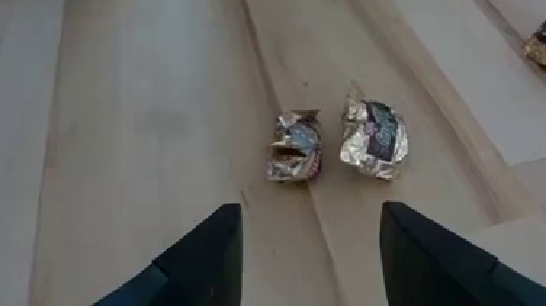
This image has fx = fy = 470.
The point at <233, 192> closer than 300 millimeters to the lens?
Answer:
yes
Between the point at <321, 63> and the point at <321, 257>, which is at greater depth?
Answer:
the point at <321, 63>
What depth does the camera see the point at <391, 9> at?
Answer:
approximately 305 millimeters
